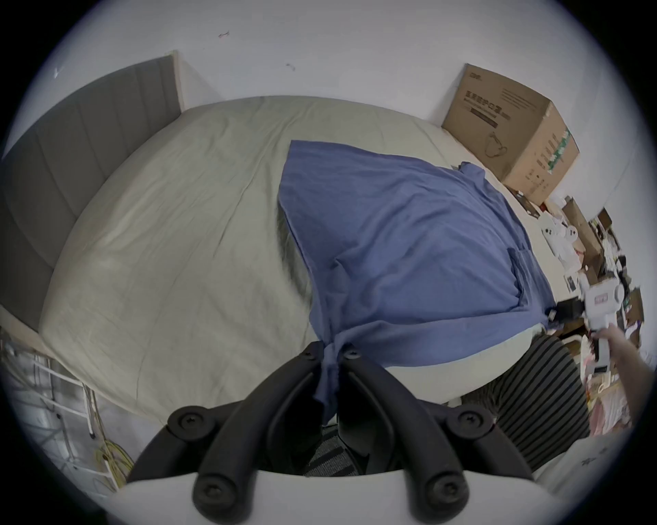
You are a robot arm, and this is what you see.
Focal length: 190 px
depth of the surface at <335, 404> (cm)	8.8
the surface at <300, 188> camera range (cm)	28.5
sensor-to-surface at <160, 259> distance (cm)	19.0
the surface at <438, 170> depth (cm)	39.2
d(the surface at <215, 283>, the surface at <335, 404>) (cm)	17.3
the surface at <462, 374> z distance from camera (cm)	17.7
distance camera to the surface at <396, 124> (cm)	62.4
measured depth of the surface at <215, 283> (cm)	18.9
